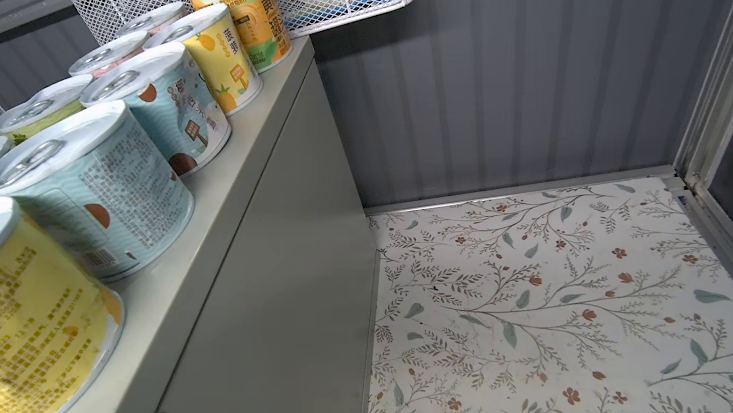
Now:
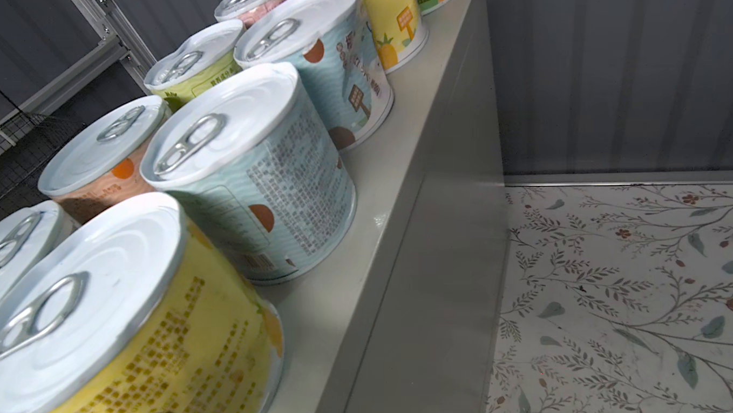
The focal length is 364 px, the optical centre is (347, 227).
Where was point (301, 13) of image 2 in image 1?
[141, 67]
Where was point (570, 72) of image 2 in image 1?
[404, 118]
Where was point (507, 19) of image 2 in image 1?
[348, 79]
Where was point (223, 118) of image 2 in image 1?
[61, 143]
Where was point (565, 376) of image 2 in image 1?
[427, 362]
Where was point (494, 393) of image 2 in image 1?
[374, 391]
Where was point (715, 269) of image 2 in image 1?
[520, 256]
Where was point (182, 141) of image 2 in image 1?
[23, 162]
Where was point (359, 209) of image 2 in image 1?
[195, 213]
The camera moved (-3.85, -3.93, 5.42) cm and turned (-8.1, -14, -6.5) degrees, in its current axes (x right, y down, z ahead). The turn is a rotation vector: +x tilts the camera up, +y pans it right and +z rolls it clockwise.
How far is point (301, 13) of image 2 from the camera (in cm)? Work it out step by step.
In image 1: (141, 67)
Lens distortion: small, but non-square pixels can throw off triangulation
Estimated depth ~ 20.0 cm
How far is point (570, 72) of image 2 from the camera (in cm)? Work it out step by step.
In image 1: (404, 118)
Lens distortion: small, but non-square pixels can throw off triangulation
Estimated depth ~ 48.1 cm
